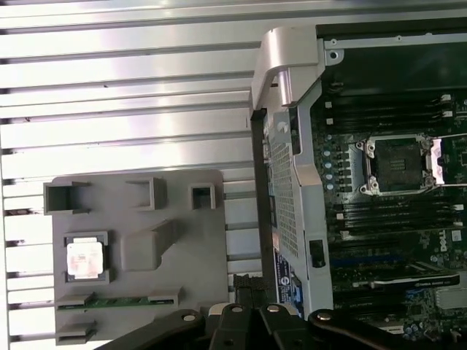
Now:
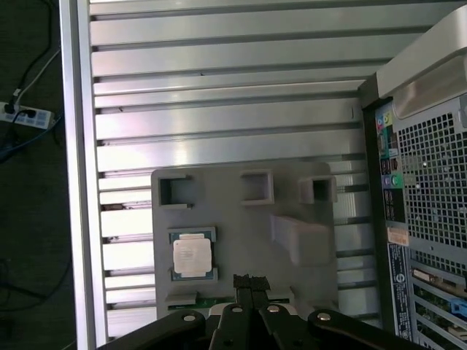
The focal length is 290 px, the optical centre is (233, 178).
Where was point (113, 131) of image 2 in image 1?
[19, 140]
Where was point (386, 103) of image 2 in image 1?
[265, 113]
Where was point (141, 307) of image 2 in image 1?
[44, 307]
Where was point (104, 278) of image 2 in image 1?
[7, 279]
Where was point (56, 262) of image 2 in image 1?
hidden
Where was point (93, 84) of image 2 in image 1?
[1, 96]
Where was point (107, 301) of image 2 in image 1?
[9, 302]
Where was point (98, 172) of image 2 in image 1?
[3, 179]
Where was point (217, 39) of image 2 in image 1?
[121, 53]
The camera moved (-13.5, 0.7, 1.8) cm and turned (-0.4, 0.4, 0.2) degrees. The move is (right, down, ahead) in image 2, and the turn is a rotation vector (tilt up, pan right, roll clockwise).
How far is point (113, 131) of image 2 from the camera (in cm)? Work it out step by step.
Same point in image 1: (19, 140)
Lens distortion: small
With the camera's turn undone = (19, 140) rotated by (0.4, -0.4, -0.2) degrees = (16, 138)
Shift in x = 16 - 113 = -97 px
Pixels from centre = 16 - 233 = -217 px
Depth = (focal length · move right - pixels from centre · move ahead) / shift = (290 · (-13.5) - (-217) · 1.8) / (-97) = (-3915 - (-390.6)) / (-97) = -3524.4 / (-97) = 36.3 cm
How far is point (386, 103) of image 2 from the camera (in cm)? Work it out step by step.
Same point in image 1: (265, 113)
Lens distortion: small
With the camera's turn undone = (265, 113) rotated by (0.4, -0.4, -0.2) degrees = (263, 111)
Shift in x = 263 - 386 = -123 px
Pixels from centre = 263 - 233 = 30 px
Depth = (focal length · move right - pixels from centre · move ahead) / shift = (290 · (-13.5) - 30 · 1.8) / (-123) = (-3915 - 54) / (-123) = -3969 / (-123) = 32.3 cm
